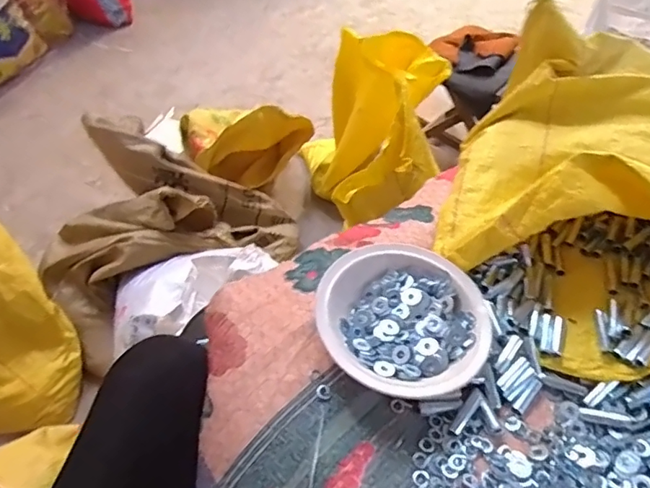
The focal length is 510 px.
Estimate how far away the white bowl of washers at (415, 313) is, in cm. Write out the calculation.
Edges: (315, 321), (492, 321)
Real size ≈ 18.2 cm
Apparent size = 492 − 315 = 177 px
Depth = focal length × real size ÷ apparent size = 510 × 18.2 ÷ 177 = 52.4 cm
